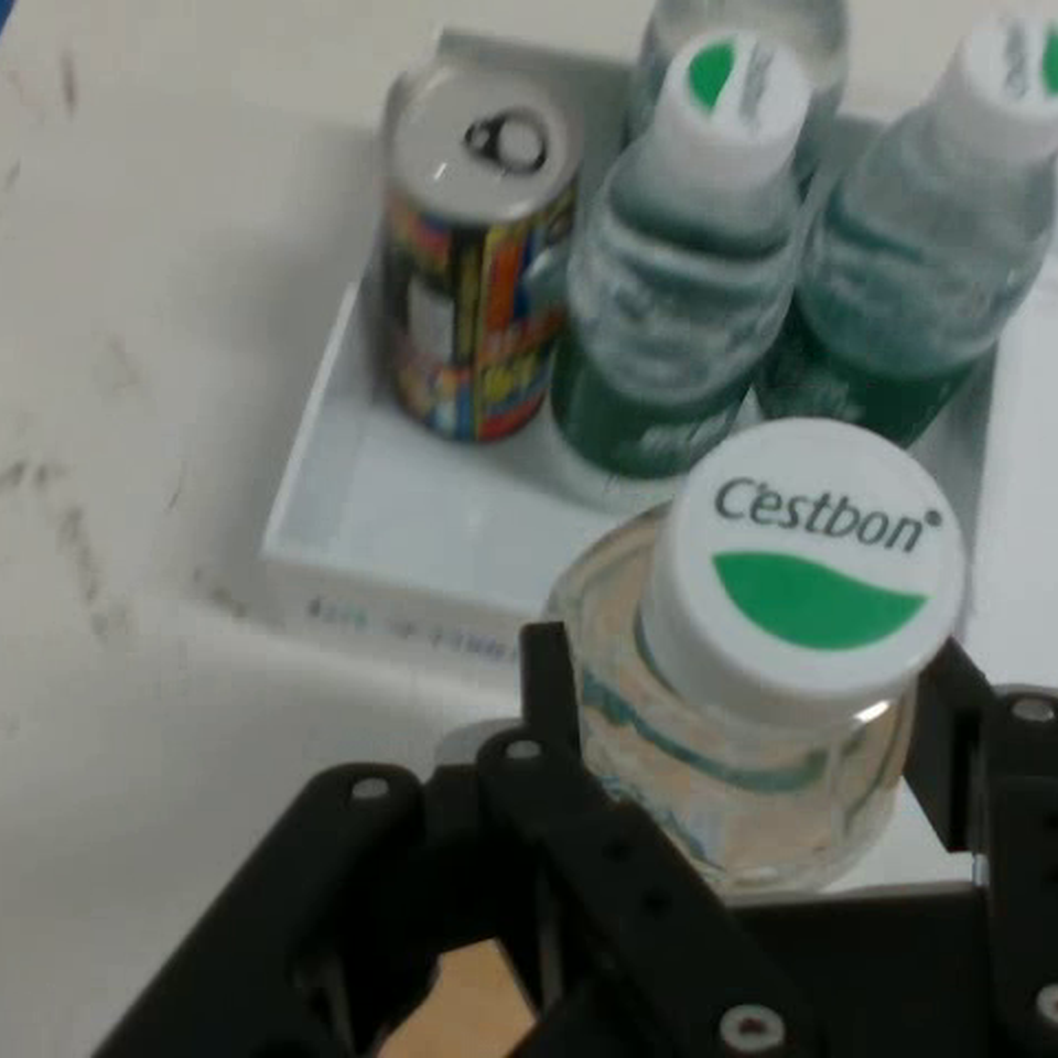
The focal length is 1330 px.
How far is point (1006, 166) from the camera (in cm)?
30.6
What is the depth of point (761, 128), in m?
0.299
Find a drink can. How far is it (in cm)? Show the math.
Pixel: (481, 144)
Edge pixels: (384, 249), (565, 252)
Apparent span = √((565 − 384)² + (252 − 249)²) = 181 px
Physical span ≈ 5.1 cm
Distance from the camera = focal length × physical span / apparent span = 1330 × 5.1 / 181 = 37.5 cm
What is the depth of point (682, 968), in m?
0.098
